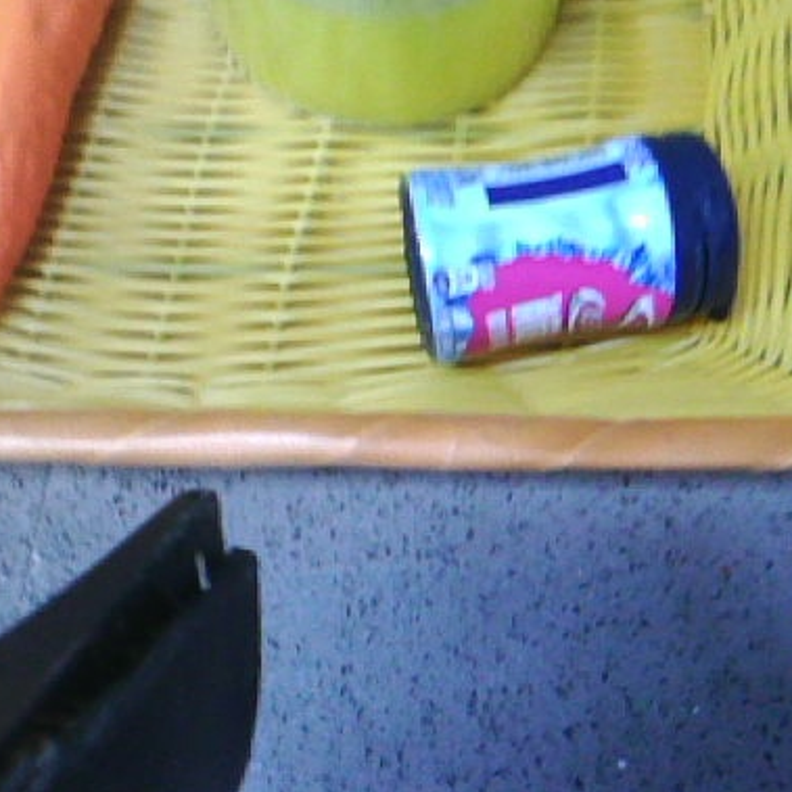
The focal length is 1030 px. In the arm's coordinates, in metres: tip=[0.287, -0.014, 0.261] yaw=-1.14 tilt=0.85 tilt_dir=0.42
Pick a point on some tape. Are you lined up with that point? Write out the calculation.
Tape: pixel (370, 38)
Where the gripper would land if lowered vertically: (522, 698)
Error right in the image ~ -0.037 m
Error up in the image ~ 0.152 m
Image right, in the arm's axes = (cos(yaw), sin(yaw)) = (cos(-1.14), sin(-1.14)) = (0.418, -0.909)
Image up, in the arm's axes = (-sin(yaw), cos(yaw)) = (0.909, 0.418)
Move = error right * image right + error up * image up = -0.037 * (0.418, -0.909) + 0.152 * (0.909, 0.418) = (0.123, 0.097) m
Target = tip + move = (0.287, -0.014) + (0.123, 0.097) = (0.410, 0.083) m
Distance to move = sqrt(0.123**2 + 0.097**2) = 0.157 m
Lined up (within 0.02 m)? 0.157 >= 0.02, so no
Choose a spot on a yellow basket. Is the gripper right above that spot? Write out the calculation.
Yellow basket: pixel (207, 310)
Where the gripper would land if lowered vertically: (522, 698)
Error right in the image ~ -0.083 m
Error up in the image ~ 0.097 m
Image right, in the arm's axes = (cos(yaw), sin(yaw)) = (cos(-1.14), sin(-1.14)) = (0.418, -0.909)
Image up, in the arm's axes = (-sin(yaw), cos(yaw)) = (0.909, 0.418)
Move = error right * image right + error up * image up = -0.083 * (0.418, -0.909) + 0.097 * (0.909, 0.418) = (0.053, 0.116) m
Target = tip + move = (0.287, -0.014) + (0.053, 0.116) = (0.340, 0.102) m
Distance to move = sqrt(0.053**2 + 0.116**2) = 0.128 m
Lined up (within 0.02 m)? 0.128 >= 0.02, so no
